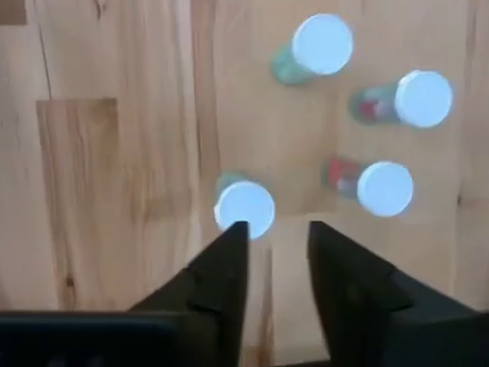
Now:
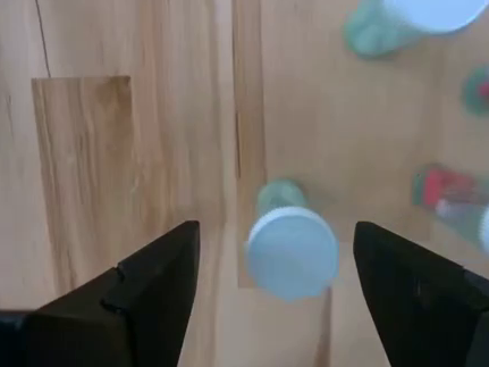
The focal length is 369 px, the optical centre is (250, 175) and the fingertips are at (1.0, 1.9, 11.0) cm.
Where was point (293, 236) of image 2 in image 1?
[245, 200]
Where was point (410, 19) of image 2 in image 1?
[309, 66]
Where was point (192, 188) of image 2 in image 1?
[166, 181]
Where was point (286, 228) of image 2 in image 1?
[240, 194]
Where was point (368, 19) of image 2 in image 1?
[286, 60]
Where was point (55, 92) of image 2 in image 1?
[55, 111]
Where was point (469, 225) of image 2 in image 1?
[353, 191]
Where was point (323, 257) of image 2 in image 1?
[264, 212]
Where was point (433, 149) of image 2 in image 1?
[332, 144]
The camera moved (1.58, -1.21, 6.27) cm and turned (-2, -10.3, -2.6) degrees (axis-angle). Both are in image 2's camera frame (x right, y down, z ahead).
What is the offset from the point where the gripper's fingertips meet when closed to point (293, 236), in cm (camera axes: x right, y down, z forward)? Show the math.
Same point in image 1: (245, 200)
Lens distortion: small
With the camera's turn undone = (245, 200) rotated by (2, 10.3, 2.6) degrees = (311, 189)
Parallax in y = 189 - 236 = -47 px
Pixels from centre = 189 - 175 = 14 px
Depth = (focal length * move down - pixels from centre * move ahead) / parallax = (369 * (-1.21) - 14 * 6.27) / (-47) = (-446.49 - 87.78) / (-47) = -534.27 / (-47) = 11.4 cm
Right of the camera = (x - centre x) * depth / focal length = (293 - 250) * 11.4 / 369 = 1.3 cm
Down from the camera = (y - centre y) * depth / focal length = (236 - 175) * 11.4 / 369 = 1.9 cm
Offset = (right, down, depth) - fingertips = (1.3, 1.9, 11.4) - (1.0, 1.9, 11.0) = (0.3, 0.0, 0.4) cm
Between the fingers? yes
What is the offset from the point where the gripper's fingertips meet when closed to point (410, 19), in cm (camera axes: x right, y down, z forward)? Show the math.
Same point in image 1: (309, 66)
Lens distortion: small
With the camera's turn undone = (309, 66) rotated by (2, 10.3, 2.6) degrees = (387, 51)
Parallax in y = 51 - 19 = 32 px
Pixels from centre = 51 - 175 = -124 px
Depth = (focal length * move down - pixels from centre * move ahead) / parallax = (369 * (-1.21) - (-124) * 6.27) / 32 = (-446.49 - (-777.48)) / 32 = 330.99 / 32 = 10.3 cm
Right of the camera = (x - centre x) * depth / focal length = (410 - 250) * 10.3 / 369 = 4.5 cm
Down from the camera = (y - centre y) * depth / focal length = (19 - 175) * 10.3 / 369 = -4.4 cm
Offset = (right, down, depth) - fingertips = (4.5, -4.4, 10.3) - (1.0, 1.9, 11.0) = (3.5, -6.3, -0.7) cm
Between the fingers? no
